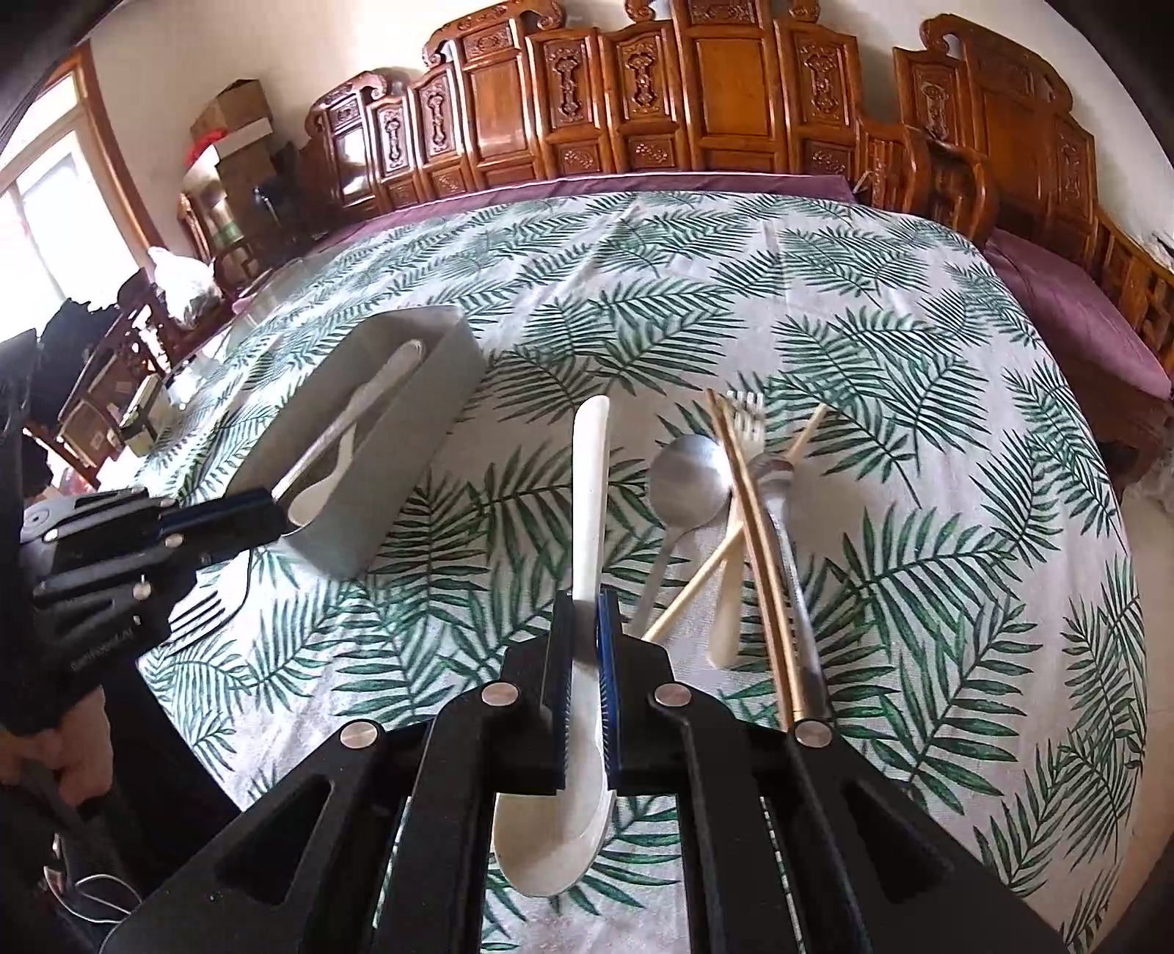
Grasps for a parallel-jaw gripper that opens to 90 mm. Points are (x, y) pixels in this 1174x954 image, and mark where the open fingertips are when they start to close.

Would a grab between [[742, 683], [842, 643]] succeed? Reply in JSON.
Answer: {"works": false, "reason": "slips"}

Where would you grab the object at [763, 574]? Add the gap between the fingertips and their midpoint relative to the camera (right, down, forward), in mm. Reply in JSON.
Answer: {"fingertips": [[651, 518], [803, 509]], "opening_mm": 79, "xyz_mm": [72, 9, 218]}

